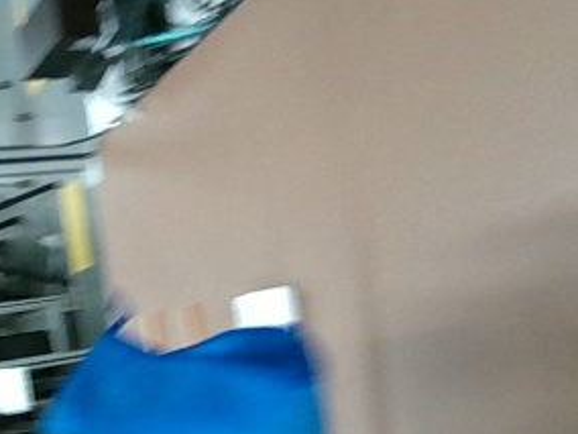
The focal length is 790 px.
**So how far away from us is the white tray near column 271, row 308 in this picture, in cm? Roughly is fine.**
About 88 centimetres.

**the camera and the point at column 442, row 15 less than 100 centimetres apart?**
yes

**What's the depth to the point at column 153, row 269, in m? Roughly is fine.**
It's roughly 1.19 metres from the lens.

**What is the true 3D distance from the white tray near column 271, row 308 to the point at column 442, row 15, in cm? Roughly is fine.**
About 38 centimetres, straight-line.

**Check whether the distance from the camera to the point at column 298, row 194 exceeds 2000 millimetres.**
no

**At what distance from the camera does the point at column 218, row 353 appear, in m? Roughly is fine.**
Depth: 0.45 metres.

